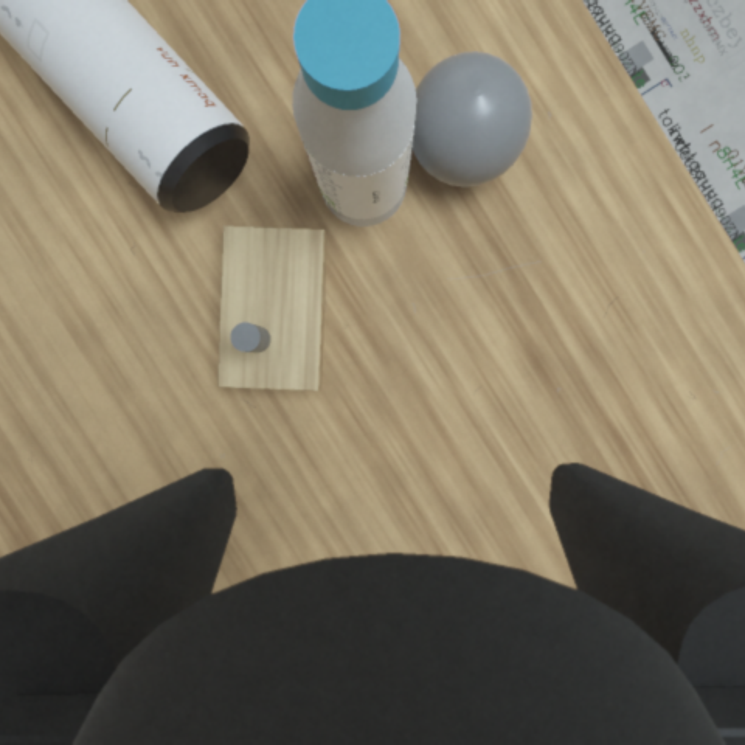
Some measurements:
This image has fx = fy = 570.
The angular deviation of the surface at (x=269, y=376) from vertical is 90°.
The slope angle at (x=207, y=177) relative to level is 90°.
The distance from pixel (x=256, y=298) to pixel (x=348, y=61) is 13.7 centimetres.
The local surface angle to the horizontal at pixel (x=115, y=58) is 9°.
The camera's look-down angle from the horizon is 89°.
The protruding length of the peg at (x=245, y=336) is 2.4 centimetres.
